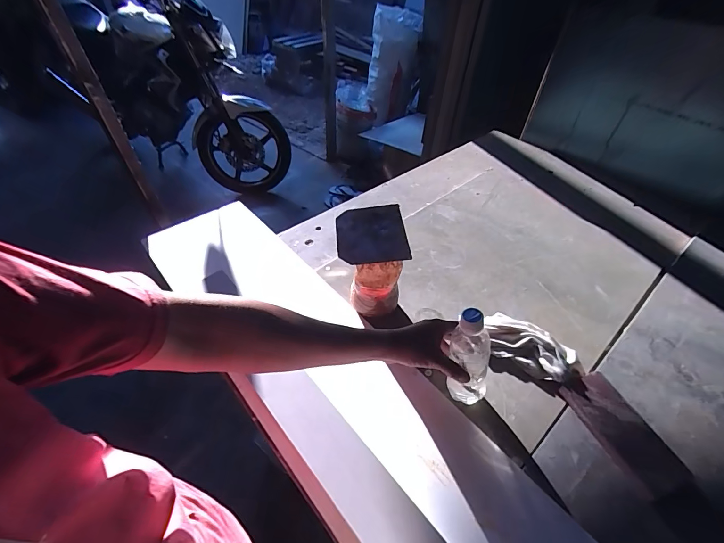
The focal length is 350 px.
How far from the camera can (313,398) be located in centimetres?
55.0

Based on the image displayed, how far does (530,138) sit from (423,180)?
540mm

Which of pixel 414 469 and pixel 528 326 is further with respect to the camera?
pixel 528 326

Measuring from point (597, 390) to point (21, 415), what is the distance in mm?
709

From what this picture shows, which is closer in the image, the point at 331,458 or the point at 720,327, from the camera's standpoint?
the point at 331,458

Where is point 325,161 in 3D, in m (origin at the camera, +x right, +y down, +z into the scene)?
(-0.268, -0.818, 2.620)

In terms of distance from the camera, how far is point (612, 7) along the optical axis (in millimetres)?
917

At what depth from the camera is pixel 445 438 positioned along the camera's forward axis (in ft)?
1.771

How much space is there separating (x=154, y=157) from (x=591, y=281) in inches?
103.93

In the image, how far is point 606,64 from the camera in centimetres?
101.1

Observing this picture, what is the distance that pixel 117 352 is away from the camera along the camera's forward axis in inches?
11.21

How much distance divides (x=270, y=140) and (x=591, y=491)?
7.440 feet

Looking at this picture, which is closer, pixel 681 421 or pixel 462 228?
pixel 681 421

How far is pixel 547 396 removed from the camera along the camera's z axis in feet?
1.952

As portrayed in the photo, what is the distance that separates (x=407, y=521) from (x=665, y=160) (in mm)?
1174

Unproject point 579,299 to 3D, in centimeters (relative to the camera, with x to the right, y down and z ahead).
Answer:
(45.9, 5.8, 74.4)

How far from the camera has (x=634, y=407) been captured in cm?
58.7

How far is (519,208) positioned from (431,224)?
258 mm

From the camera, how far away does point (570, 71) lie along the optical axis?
3.503ft

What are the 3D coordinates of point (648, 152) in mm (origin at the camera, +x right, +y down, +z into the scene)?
(827, -342, 1018)

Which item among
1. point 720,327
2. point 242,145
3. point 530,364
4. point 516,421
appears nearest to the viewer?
point 516,421

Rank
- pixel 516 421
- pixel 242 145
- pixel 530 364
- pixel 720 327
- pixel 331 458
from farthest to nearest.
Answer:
1. pixel 242 145
2. pixel 720 327
3. pixel 530 364
4. pixel 516 421
5. pixel 331 458

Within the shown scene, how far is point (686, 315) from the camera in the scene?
716 mm
